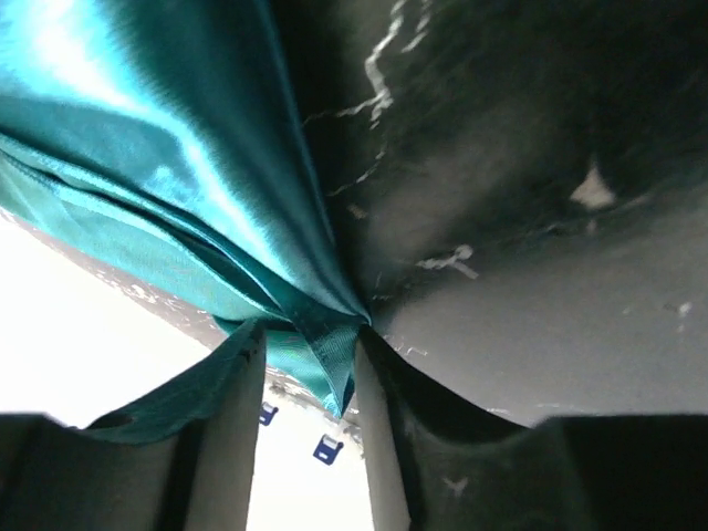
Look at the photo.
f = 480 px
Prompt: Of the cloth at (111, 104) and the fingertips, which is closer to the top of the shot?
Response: The cloth at (111, 104).

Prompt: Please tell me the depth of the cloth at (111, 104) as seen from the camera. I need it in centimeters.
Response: About 9.6 cm.

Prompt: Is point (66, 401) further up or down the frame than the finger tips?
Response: Down.

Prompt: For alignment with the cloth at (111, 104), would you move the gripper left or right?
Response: Left.

